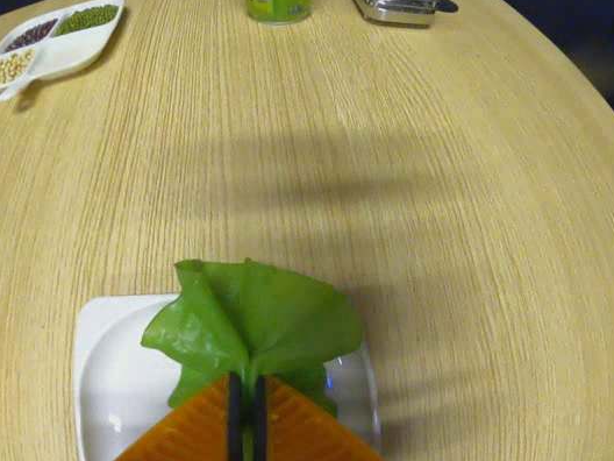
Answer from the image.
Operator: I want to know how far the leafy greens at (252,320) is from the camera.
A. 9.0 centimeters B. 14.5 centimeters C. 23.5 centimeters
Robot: B. 14.5 centimeters
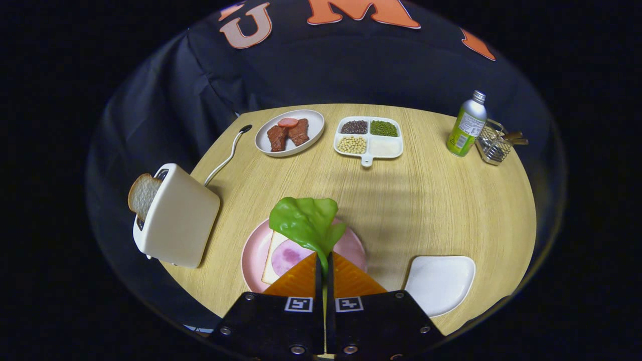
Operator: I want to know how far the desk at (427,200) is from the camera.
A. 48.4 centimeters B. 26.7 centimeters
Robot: B. 26.7 centimeters
